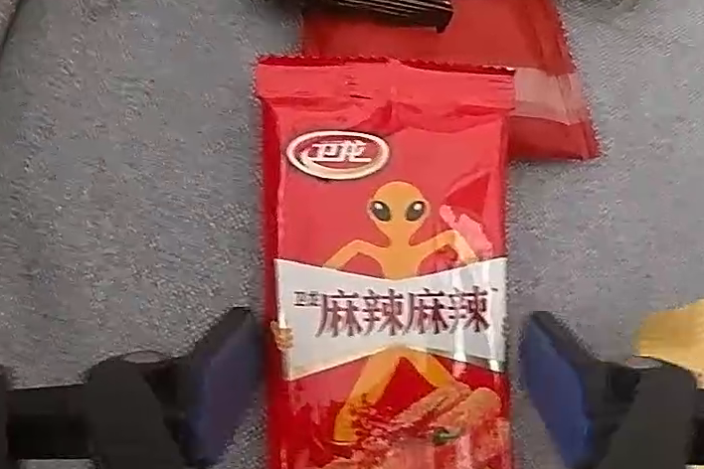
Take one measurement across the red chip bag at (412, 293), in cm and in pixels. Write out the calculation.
True span: about 4.8 cm
Edges: (266, 296), (505, 292)
Apparent span = sqrt((505 - 266)^2 + (296 - 292)^2) = 239 px
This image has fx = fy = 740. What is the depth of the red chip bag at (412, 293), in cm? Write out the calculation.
Depth = focal length * true span / apparent span = 740 * 4.8 / 239 = 14.9 cm
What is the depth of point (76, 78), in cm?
17.9
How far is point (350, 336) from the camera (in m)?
0.142
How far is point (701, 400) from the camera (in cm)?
8.7
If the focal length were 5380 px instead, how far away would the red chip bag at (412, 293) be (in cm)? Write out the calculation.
Depth = focal length * true span / apparent span = 5380 * 4.8 / 239 = 108.1 cm
